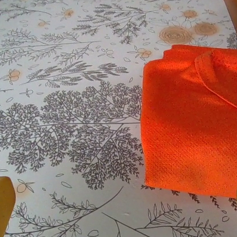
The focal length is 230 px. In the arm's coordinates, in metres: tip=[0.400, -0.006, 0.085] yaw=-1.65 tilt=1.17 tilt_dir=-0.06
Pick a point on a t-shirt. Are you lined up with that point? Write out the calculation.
T-shirt: at (218, 125)
Spot straight below the gripper: (129, 227)
Error right in the picture: about 0.063 m
Error up in the picture: about 0.052 m
Picture right, in the arm's axes = (cos(yaw), sin(yaw)) = (cos(-1.65), sin(-1.65)) = (-0.079, -0.997)
Picture up, in the arm's axes = (-sin(yaw), cos(yaw)) = (0.997, -0.079)
Move = error right * picture right + error up * picture up = 0.063 * (-0.079, -0.997) + 0.052 * (0.997, -0.079) = (0.047, -0.067) m
Target = tip + move = (0.400, -0.006) + (0.047, -0.067) = (0.447, -0.073) m
Distance to move = sqrt(0.047^2 + (-0.067)^2) = 0.082 m
Lined up (within 0.02 m)? 0.082 >= 0.02, so no
